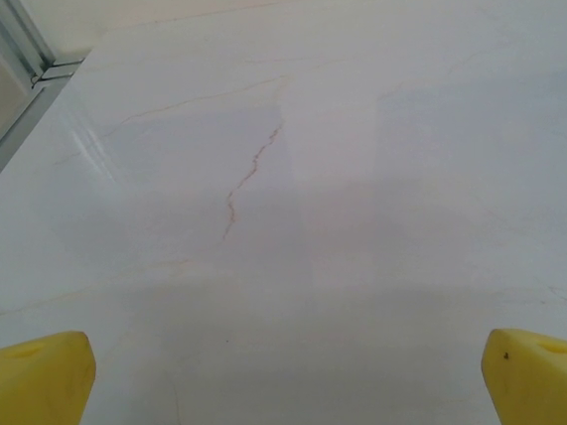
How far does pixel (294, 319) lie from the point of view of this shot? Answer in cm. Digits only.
17.2
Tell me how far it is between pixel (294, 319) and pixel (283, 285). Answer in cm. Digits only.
1.8
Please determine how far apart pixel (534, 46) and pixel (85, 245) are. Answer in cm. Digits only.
33.5
